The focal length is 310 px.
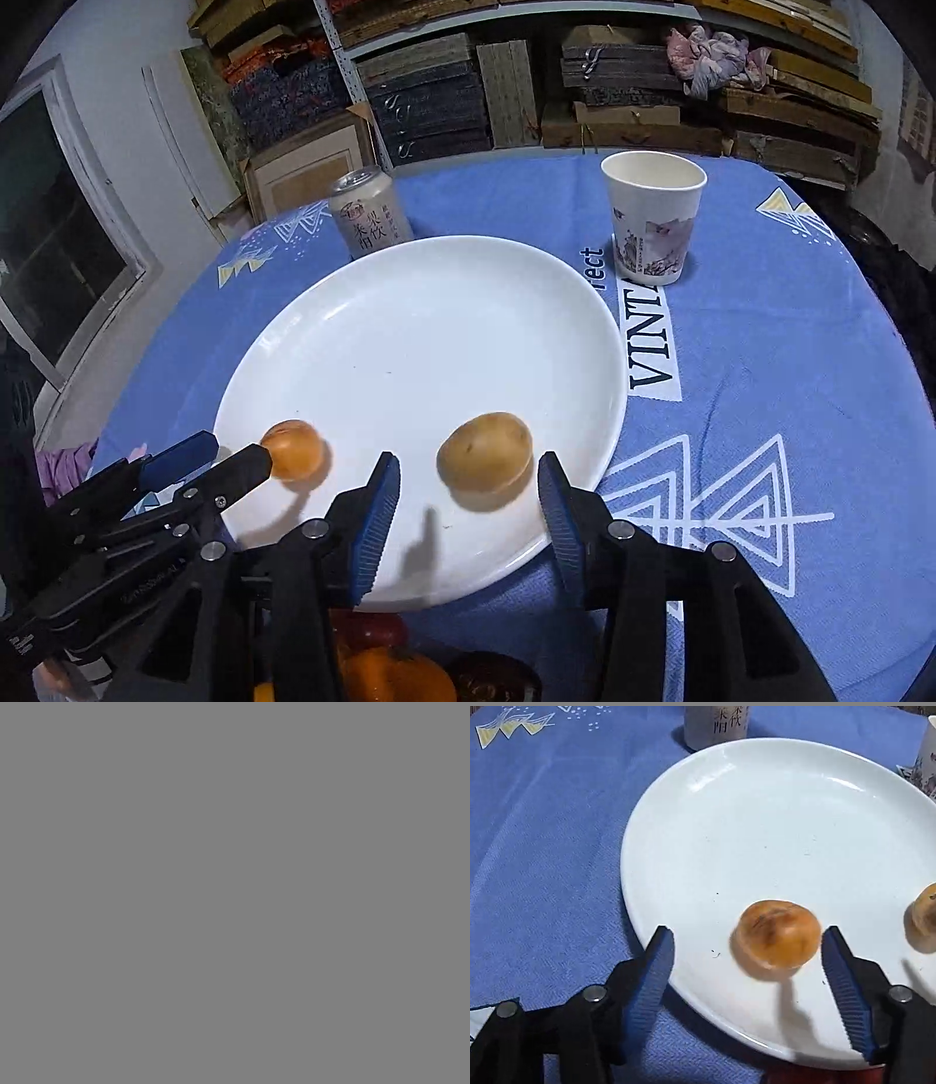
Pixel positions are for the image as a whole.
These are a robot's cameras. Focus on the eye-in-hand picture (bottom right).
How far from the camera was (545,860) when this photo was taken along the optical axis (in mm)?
205

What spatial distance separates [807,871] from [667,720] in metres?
0.242

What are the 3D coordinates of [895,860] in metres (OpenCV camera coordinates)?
(0.146, -0.024, 0.207)

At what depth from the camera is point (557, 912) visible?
0.603 feet

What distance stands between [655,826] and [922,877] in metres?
0.199

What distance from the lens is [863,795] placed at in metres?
0.236

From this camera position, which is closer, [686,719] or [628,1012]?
[628,1012]

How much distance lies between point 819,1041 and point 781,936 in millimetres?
54

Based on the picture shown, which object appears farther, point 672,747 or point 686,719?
point 672,747

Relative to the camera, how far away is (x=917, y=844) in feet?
0.696

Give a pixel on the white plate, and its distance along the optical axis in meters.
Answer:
[792, 806], 0.232 meters

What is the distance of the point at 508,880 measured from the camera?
195 mm

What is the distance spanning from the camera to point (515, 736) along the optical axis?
0.986 feet

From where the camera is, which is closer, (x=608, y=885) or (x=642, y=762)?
(x=608, y=885)

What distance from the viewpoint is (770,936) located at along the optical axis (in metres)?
0.140

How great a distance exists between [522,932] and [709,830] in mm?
143

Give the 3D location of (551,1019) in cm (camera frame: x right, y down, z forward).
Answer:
(-4.3, 3.5, 7.5)

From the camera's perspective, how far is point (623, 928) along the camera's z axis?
180mm
